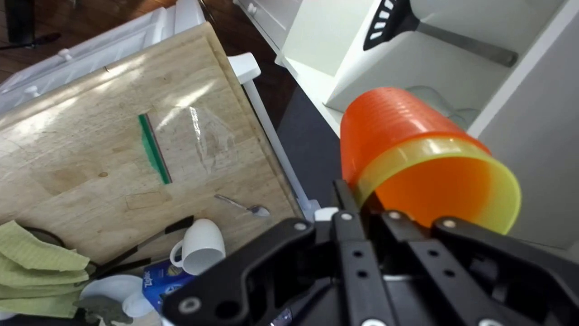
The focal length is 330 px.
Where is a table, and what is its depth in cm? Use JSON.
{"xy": [81, 136], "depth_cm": 62.0}
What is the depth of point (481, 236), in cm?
11.3
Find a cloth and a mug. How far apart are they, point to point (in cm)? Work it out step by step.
Cloth: at (40, 260), depth ≈ 71.2 cm
Mug: at (203, 235), depth ≈ 74.5 cm
Difference across the image ≈ 34.4 cm
Depth difference = 74.5 - 71.2 = 3.3 cm
Total distance = sqrt(difference across the image^2 + depth difference^2) = sqrt(34.4^2 + 3.3^2) = 34.6 cm
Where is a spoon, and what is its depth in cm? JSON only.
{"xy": [257, 209], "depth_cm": 83.4}
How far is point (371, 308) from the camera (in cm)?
7.4
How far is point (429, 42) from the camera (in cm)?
48.7
